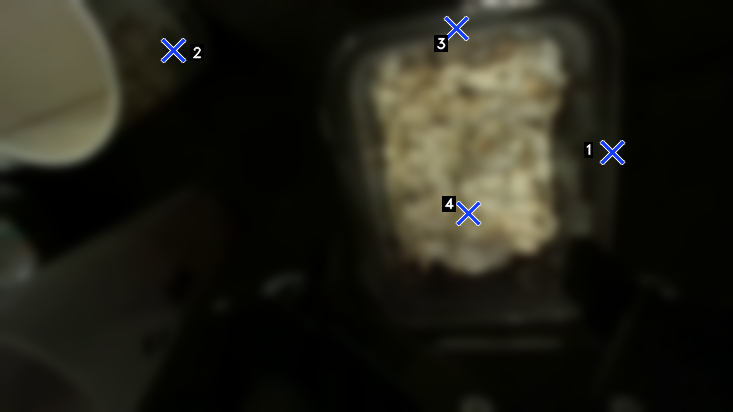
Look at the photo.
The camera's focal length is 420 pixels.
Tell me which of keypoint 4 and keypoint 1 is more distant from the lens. Keypoint 4, I'd say.
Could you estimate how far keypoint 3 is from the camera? Close to 20.7 cm.
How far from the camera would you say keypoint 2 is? Estimated at 22.7 cm.
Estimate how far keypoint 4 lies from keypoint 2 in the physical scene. About 19.9 cm, straight-line.
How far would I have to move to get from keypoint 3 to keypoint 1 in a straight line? My estimate is 9.8 cm.
